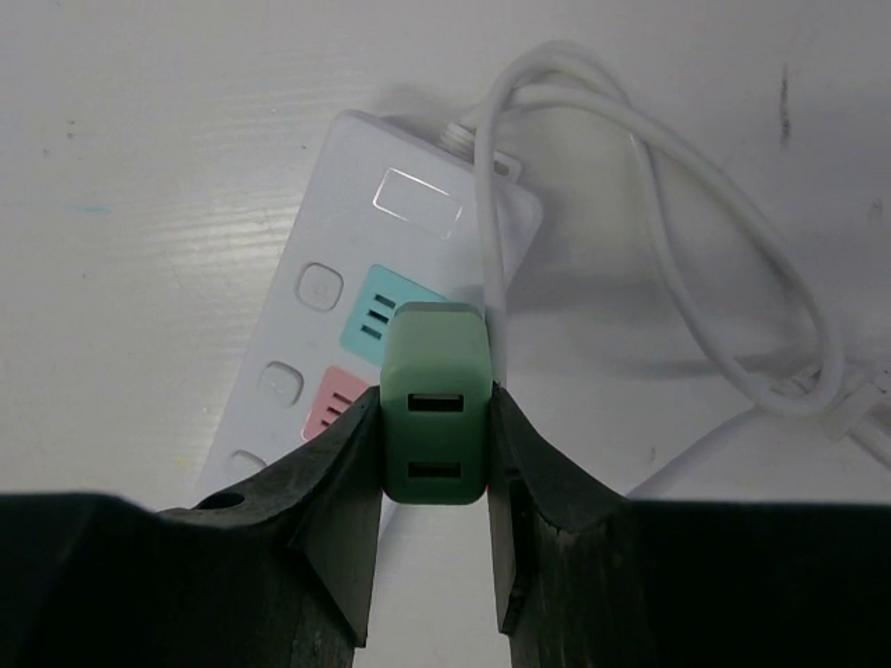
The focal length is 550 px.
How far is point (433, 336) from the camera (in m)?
0.14
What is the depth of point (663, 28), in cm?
18.4
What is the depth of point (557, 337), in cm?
21.3
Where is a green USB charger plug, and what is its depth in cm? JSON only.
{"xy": [437, 362], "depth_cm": 12.9}
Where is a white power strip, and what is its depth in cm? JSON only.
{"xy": [384, 237], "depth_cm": 18.3}
